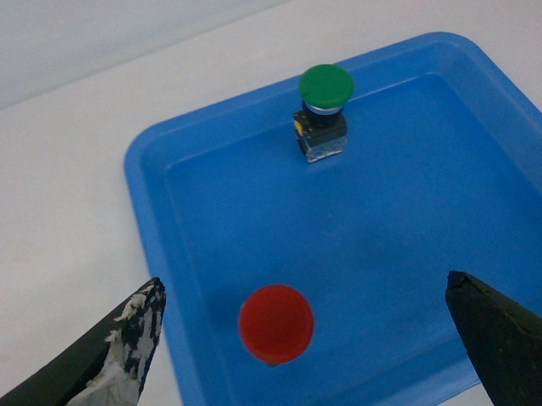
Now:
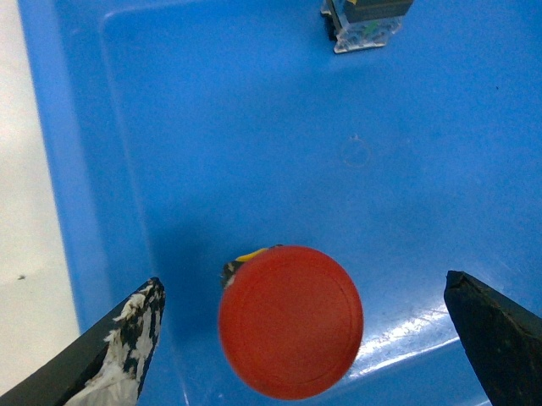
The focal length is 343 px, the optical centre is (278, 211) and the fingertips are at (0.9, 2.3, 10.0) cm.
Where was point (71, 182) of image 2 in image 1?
[159, 267]
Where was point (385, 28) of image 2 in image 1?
[337, 143]
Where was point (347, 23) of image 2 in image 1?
[309, 147]
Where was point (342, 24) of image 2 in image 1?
[307, 147]
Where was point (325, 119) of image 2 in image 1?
[307, 205]
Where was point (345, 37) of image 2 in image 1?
[311, 153]
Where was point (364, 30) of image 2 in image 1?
[323, 147]
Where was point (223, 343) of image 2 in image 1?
[242, 338]
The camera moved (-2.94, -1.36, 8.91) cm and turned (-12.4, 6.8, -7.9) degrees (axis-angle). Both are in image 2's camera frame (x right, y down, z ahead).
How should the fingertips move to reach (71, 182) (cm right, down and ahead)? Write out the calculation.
Match in image 1: (159, 267)
Lens distortion: small
Corrected for the turn = (159, 267) rotated by (12.4, -6.8, 7.9) degrees = (110, 173)
Disparity in x = 110 - 71 = 39 px
Pixels from centre = 110 - 278 = -168 px
Depth = (focal length * move right - pixels from centre * move ahead) / disparity = (343 * (-2.94) - (-168) * 8.91) / 39 = (-1008.42 - (-1496.88)) / 39 = 488.46 / 39 = 12.5 cm
Right of the camera = (x - centre x) * depth / focal length = (71 - 278) * 12.5 / 343 = -7.5 cm
Down from the camera = (y - centre y) * depth / focal length = (182 - 211) * 12.5 / 343 = -1.1 cm
From the fingertips = (right, down, depth) - fingertips = (-7.5, -1.1, 12.5) - (0.9, 2.3, 10.0) = (-8.4, -3.4, 2.5) cm
Between the fingers? no
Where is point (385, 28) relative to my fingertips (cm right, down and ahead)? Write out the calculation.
Match in image 1: (337, 143)
Lens distortion: small
Corrected for the turn = (337, 143) rotated by (12.4, -6.8, 7.9) degrees = (313, 70)
Disparity in x = 313 - 385 = -72 px
Pixels from centre = 313 - 278 = 35 px
Depth = (focal length * move right - pixels from centre * move ahead) / disparity = (343 * (-2.94) - 35 * 8.91) / (-72) = (-1008.42 - 311.85) / (-72) = -1320.27 / (-72) = 18.3 cm
Right of the camera ≈ 5.8 cm
Down from the camera ≈ -9.9 cm
From the fingertips = (right, down, depth) - fingertips = (5.8, -9.9, 18.3) - (0.9, 2.3, 10.0) = (4.9, -12.2, 8.3) cm
Between the fingers? no
